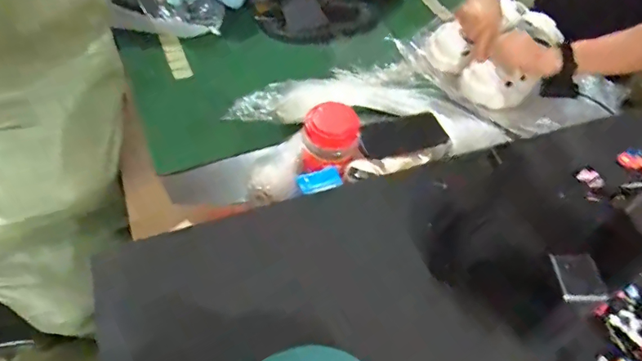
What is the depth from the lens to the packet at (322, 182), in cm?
69.5
